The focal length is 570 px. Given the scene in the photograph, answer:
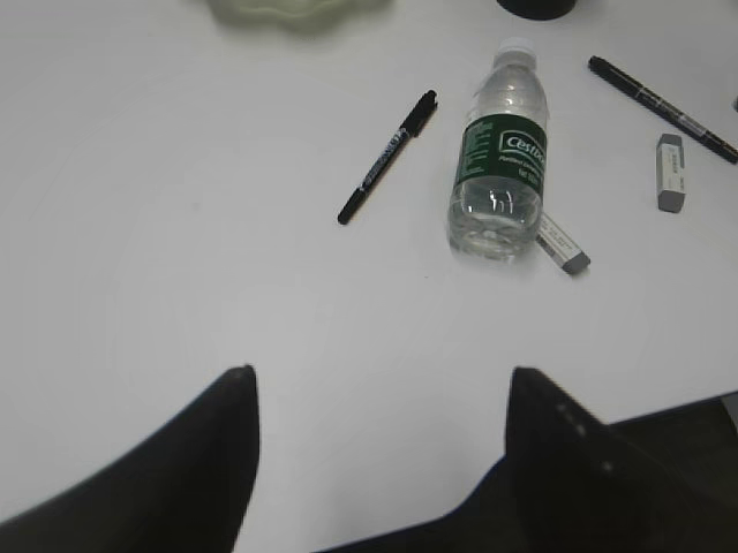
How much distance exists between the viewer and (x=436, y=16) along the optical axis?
51.4 cm

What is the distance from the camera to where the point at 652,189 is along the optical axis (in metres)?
0.425

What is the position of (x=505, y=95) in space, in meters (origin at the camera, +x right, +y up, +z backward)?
(0.094, 0.112, -0.394)

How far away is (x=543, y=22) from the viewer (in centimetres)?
51.3

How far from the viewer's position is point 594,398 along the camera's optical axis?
34.7 centimetres

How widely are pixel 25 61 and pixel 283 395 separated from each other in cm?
36.3

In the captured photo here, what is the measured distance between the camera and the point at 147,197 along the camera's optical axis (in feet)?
1.347

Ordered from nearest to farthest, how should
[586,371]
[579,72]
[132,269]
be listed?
[586,371] → [132,269] → [579,72]

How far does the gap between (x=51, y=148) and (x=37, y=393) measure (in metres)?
0.192

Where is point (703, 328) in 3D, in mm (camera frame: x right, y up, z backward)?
(217, -47, -371)

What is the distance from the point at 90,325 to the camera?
14.24 inches

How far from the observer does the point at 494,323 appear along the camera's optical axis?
14.54 inches

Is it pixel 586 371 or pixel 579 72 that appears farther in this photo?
pixel 579 72

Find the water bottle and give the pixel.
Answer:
[498, 156]

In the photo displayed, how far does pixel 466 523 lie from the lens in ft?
1.018

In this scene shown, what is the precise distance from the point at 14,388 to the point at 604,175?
423 millimetres

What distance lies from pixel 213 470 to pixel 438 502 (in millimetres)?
254

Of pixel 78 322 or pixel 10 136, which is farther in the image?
pixel 10 136
